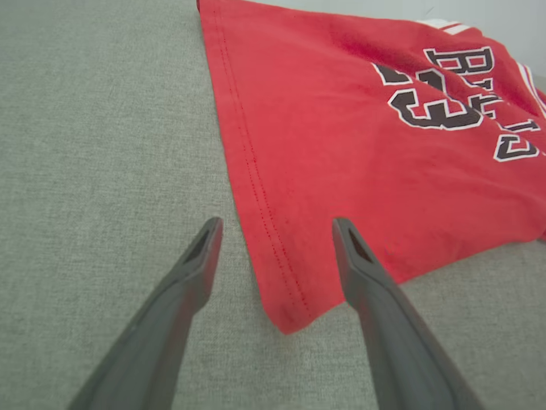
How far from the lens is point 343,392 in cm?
12.3

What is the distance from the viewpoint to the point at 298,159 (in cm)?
17.1

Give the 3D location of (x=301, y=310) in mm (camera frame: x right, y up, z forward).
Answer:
(13, -49, 130)

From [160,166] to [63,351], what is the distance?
0.092 metres

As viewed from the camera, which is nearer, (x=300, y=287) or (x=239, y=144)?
(x=300, y=287)

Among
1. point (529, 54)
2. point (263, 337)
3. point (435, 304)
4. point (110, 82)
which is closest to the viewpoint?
point (263, 337)

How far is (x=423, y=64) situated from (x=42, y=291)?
1.018 ft

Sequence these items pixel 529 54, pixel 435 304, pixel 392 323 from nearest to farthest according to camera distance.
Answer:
pixel 392 323, pixel 435 304, pixel 529 54

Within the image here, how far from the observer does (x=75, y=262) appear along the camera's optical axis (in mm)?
122

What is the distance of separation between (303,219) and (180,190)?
6.7 centimetres

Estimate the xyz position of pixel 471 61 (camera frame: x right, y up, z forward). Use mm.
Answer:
(186, 135, 251)

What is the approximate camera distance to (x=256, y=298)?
0.131 meters

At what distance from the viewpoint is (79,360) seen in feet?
0.355

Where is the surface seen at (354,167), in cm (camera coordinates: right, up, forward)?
(5.1, 2.4, 17.7)

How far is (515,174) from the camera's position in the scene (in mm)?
205

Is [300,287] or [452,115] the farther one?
[452,115]

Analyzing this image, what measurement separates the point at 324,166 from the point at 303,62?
0.344 feet

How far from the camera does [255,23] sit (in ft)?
0.778

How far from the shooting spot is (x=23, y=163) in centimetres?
13.8

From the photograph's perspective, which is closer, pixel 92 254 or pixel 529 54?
pixel 92 254

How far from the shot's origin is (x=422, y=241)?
160mm

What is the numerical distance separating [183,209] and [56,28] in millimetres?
194
